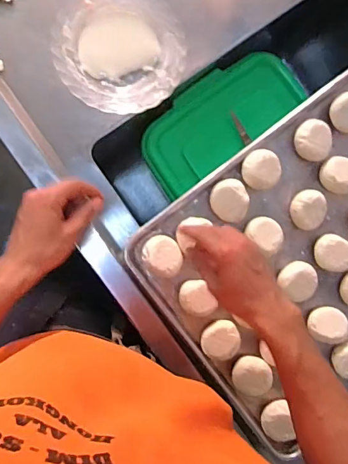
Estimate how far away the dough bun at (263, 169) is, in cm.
63.1
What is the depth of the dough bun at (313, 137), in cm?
64.0
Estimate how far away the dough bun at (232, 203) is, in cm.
62.4
